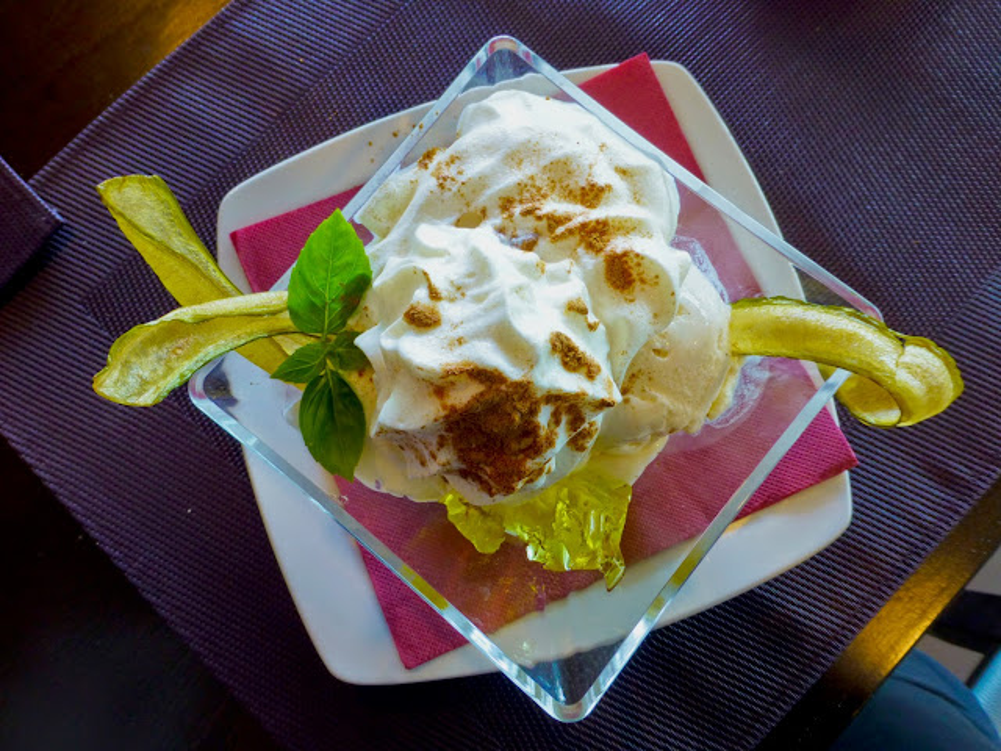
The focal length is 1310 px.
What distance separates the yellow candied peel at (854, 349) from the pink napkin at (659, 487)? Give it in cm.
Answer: 8.5 cm
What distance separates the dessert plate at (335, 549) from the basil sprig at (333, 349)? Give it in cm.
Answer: 11.8 cm
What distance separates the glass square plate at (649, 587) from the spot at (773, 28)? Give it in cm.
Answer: 25.1 cm
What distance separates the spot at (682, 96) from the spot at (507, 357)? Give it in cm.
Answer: 18.0 cm
